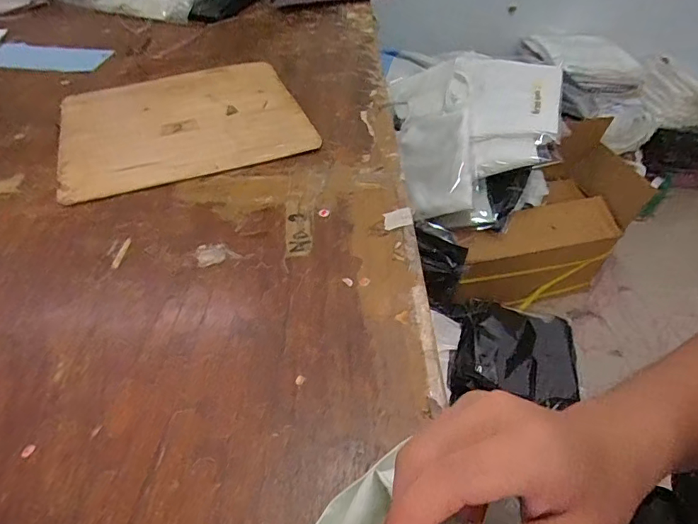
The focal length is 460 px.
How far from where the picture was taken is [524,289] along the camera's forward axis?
1.223m

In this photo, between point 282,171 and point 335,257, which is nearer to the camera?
point 335,257

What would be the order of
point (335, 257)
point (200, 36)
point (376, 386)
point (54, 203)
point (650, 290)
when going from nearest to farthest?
1. point (376, 386)
2. point (335, 257)
3. point (54, 203)
4. point (200, 36)
5. point (650, 290)

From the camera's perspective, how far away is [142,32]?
76.5cm

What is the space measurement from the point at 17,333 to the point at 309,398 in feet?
0.784

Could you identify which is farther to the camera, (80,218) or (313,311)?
(80,218)

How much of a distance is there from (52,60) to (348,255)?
60.0 centimetres

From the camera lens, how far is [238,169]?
0.504 meters

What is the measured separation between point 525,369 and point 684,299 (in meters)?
0.561

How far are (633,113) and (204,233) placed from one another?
1.462m

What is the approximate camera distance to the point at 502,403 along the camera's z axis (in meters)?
0.207

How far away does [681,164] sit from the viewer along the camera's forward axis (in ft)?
4.851

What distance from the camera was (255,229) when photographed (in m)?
0.441

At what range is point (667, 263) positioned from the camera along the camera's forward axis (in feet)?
4.611

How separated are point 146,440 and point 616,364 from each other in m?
1.180

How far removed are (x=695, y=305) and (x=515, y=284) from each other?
1.743ft

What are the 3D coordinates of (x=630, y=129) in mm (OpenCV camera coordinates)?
(866, -409, 1407)

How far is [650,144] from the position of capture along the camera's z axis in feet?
4.750

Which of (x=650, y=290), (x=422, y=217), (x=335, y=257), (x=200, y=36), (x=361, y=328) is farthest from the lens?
(x=650, y=290)

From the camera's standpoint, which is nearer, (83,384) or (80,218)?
(83,384)

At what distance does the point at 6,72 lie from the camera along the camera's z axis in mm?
657

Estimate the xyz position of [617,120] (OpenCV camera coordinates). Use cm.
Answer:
(80.0, -42.3, 136.0)

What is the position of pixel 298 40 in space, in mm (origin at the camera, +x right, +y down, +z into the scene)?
(-84, -367, 755)
